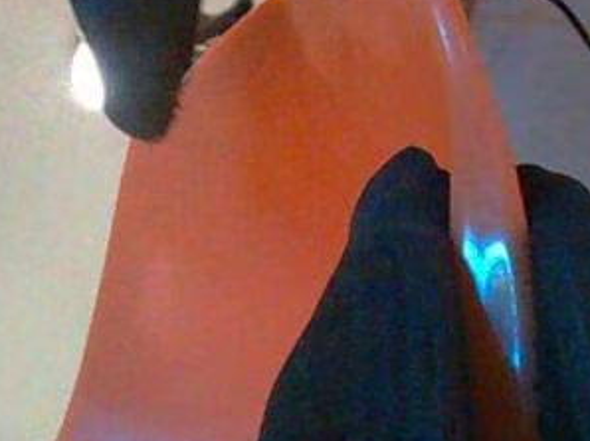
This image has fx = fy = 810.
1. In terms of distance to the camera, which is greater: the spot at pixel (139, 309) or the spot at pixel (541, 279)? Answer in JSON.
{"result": "spot at pixel (139, 309)"}
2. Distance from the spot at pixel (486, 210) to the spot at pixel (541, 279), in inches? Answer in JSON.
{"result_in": 0.4}
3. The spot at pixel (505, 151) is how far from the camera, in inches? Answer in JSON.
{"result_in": 3.1}
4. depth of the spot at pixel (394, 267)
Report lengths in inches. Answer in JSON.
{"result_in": 2.7}
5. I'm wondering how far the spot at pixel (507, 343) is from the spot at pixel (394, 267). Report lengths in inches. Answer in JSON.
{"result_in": 0.5}
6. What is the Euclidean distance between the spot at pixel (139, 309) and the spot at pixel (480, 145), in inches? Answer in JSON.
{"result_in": 6.9}
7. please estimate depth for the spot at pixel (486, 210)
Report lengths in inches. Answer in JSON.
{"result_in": 3.0}
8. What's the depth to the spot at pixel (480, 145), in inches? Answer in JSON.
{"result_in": 3.1}
